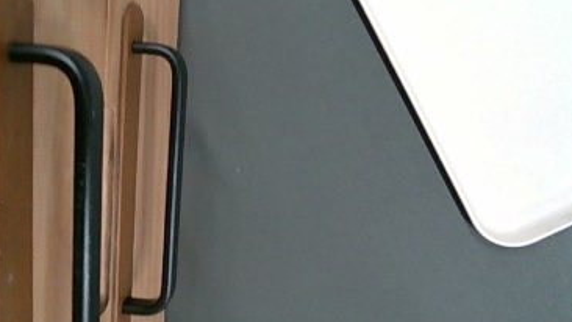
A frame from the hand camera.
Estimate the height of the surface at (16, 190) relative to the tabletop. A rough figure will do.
283 mm.
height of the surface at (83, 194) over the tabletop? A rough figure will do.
287 mm.
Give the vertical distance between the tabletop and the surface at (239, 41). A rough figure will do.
0 mm.
